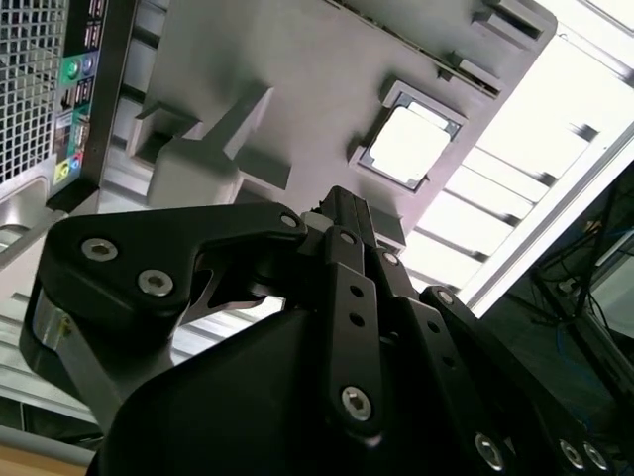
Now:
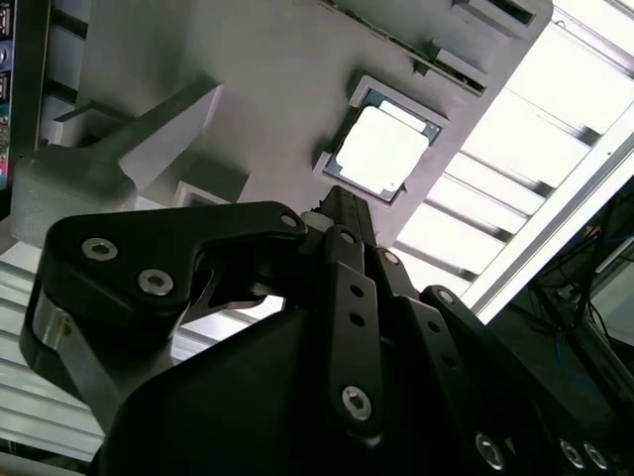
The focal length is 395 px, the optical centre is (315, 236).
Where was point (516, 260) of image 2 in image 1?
[522, 244]
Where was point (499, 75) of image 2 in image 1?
[511, 81]
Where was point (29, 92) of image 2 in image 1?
[107, 94]
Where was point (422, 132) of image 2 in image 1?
[444, 129]
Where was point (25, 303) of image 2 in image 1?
hidden
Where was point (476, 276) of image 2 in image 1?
[487, 257]
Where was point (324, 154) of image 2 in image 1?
[359, 147]
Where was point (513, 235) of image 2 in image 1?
[520, 220]
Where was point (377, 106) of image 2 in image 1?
[407, 107]
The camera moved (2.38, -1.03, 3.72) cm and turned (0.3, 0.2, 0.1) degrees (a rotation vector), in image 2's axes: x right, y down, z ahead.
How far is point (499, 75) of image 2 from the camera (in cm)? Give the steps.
In image 1: (511, 81)
Lens distortion: small
With the camera's turn undone = (511, 81) rotated by (-0.3, -0.2, -0.1) degrees = (509, 83)
Parallax in x = 509 − 499 = 10 px
Pixels from centre = 509 − 315 = 194 px
Depth = (focal length × move right − pixels from centre × move ahead) ÷ parallax = (395 × 2.38 − 194 × 3.72) ÷ 10 = (940.1 − 721.68) ÷ 10 = 218.42 ÷ 10 = 21.8 cm
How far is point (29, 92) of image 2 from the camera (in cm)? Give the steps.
In image 1: (107, 94)
Lens distortion: small
With the camera's turn undone = (107, 94) rotated by (-0.3, -0.2, -0.1) degrees = (105, 96)
Parallax in x = 105 − 29 = 76 px
Pixels from centre = 105 − 315 = -210 px
Depth = (focal length × move right − pixels from centre × move ahead) ÷ parallax = (395 × 2.38 − (-210) × 3.72) ÷ 76 = (940.1 − (-781.2)) ÷ 76 = 1721.3 ÷ 76 = 22.6 cm
